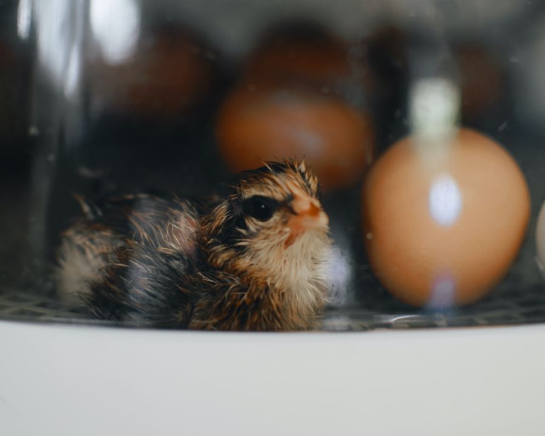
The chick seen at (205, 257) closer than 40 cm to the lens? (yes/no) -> yes
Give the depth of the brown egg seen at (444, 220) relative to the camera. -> about 19.1 cm
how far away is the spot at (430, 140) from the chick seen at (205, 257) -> about 6.4 cm
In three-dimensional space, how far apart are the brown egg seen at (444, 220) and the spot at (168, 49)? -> about 8.2 cm
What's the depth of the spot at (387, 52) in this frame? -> about 19.1 cm
